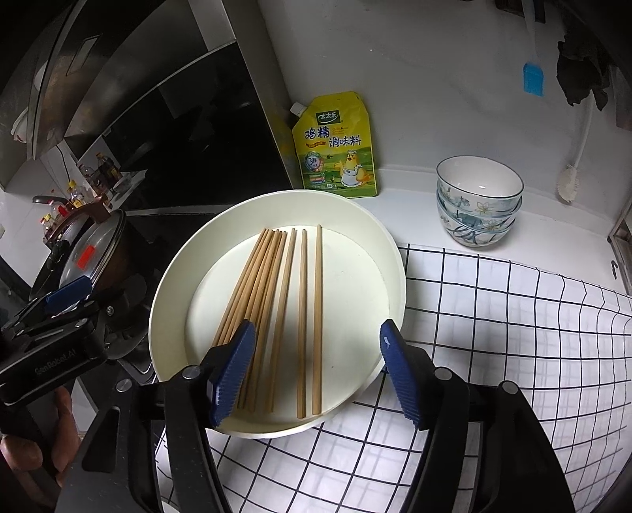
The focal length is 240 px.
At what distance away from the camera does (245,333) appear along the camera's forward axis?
102 mm

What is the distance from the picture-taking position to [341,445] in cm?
19.5

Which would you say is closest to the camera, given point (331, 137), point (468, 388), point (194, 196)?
point (468, 388)

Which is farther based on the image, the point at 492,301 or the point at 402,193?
the point at 402,193

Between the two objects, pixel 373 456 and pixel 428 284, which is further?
pixel 428 284

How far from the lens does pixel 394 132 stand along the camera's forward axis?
31.4cm

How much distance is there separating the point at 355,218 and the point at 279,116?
0.644 ft

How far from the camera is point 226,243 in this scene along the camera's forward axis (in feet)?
1.119

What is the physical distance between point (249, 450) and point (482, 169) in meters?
0.455

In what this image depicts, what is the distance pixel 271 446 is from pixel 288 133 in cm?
42.2

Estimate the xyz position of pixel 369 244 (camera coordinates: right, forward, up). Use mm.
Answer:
(60, 276, 29)

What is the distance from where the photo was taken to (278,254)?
31.9 centimetres

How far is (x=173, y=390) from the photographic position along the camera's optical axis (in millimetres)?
61

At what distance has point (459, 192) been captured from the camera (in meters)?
0.220

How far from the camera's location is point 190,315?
297mm

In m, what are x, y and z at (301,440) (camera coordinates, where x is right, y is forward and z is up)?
(-0.017, 0.205, -0.178)

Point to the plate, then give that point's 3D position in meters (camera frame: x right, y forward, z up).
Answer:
[390,252], at (0.070, 0.227, 0.016)

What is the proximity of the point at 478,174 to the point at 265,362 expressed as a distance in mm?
360

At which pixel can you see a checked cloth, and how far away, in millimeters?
[493, 336], 217 millimeters
